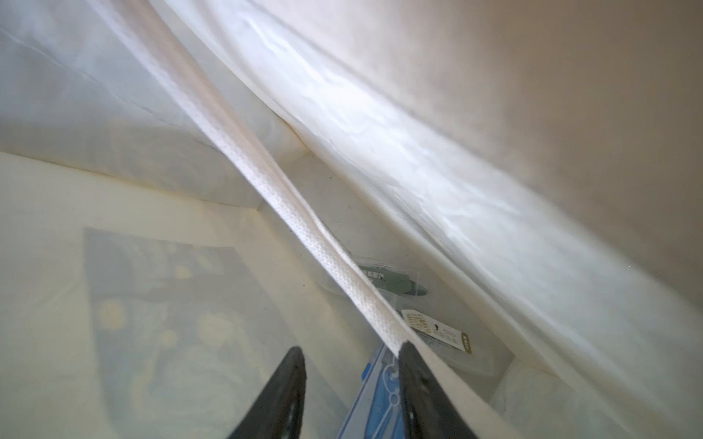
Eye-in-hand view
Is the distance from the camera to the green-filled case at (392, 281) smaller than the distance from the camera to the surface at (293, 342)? no
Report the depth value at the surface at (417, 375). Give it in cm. roughly 7.5 centimeters
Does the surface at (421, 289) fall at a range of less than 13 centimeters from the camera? no
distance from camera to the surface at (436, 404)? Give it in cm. roughly 6.4 centimeters
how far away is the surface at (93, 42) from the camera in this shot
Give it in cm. roughly 12.7 centimeters
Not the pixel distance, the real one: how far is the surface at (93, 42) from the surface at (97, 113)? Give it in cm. roughly 4.0 centimeters
